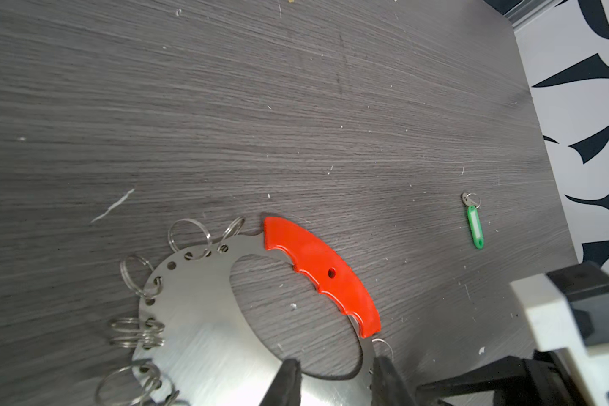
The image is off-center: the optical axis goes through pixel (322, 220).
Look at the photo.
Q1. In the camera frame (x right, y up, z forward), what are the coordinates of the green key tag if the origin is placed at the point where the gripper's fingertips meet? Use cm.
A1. (16.7, 3.7, 23.8)

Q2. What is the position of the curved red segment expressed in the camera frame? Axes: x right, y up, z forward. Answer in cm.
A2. (-1.0, -3.1, 20.1)

